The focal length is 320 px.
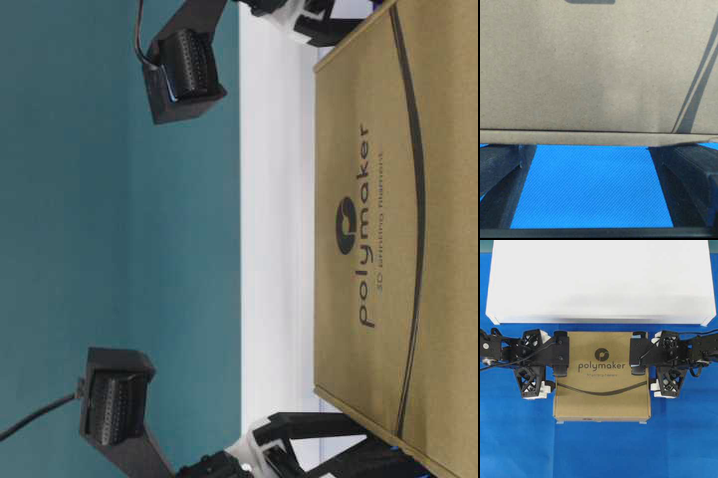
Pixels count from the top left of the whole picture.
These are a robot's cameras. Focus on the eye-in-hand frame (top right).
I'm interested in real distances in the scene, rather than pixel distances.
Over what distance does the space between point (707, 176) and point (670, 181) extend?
40mm

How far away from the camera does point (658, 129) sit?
0.13 metres

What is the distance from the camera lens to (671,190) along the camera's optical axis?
141 millimetres

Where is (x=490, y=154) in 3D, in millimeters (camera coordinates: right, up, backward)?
(-43, -14, -124)

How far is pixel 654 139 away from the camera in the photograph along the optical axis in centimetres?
12.7

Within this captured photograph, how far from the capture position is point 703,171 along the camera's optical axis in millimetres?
104

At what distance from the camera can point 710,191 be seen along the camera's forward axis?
0.330 feet

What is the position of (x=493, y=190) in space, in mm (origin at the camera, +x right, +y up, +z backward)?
(-45, -31, -135)

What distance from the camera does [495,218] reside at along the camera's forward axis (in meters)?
0.13

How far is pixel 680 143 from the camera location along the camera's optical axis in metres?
0.13

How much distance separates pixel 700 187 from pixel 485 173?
7.8 cm

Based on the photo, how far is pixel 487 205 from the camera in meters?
0.13

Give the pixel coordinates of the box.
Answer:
(594, 64)

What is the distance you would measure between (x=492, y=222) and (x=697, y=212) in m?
0.08
